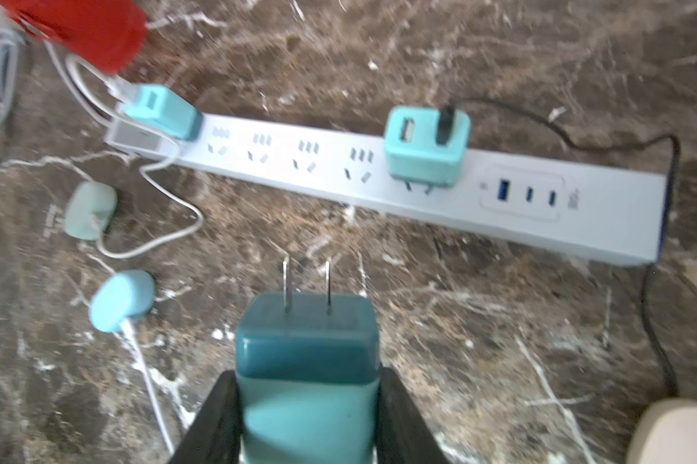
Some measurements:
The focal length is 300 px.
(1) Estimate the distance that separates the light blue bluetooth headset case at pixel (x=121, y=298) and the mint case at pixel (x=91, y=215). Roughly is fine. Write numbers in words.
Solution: nine centimetres
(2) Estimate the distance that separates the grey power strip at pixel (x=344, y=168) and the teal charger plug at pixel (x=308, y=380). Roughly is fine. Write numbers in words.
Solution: fifteen centimetres
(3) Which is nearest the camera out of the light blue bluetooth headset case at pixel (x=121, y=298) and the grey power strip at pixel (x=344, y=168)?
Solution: the grey power strip
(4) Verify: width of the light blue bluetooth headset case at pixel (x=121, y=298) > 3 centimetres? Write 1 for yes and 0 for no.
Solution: 1
